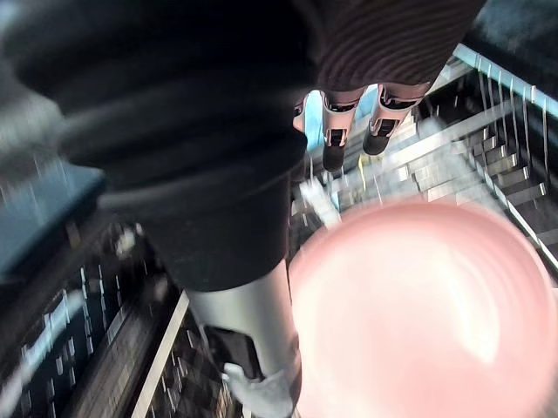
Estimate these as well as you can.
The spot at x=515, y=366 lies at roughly 6.6 in from the camera.
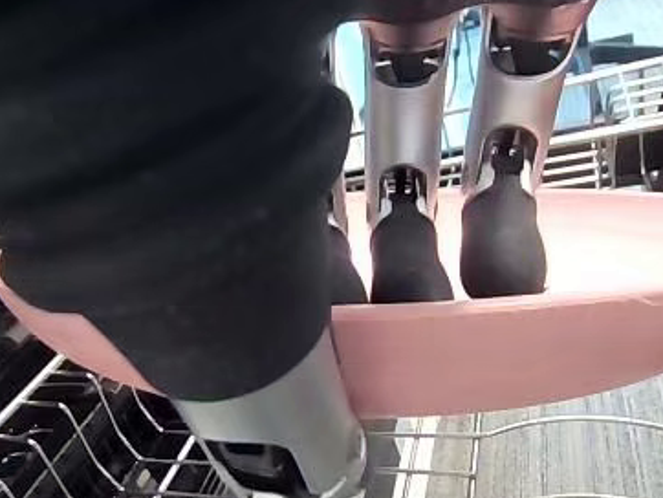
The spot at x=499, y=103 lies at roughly 5.0 in from the camera.
